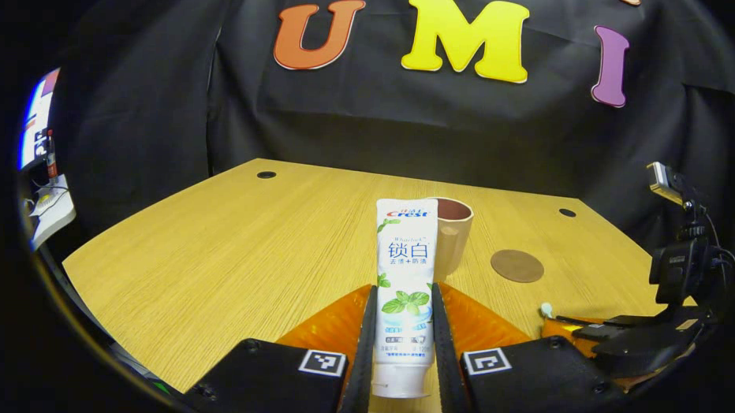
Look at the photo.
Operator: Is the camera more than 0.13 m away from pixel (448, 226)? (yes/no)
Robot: yes
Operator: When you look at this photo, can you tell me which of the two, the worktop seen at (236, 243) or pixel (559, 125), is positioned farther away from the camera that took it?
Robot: pixel (559, 125)
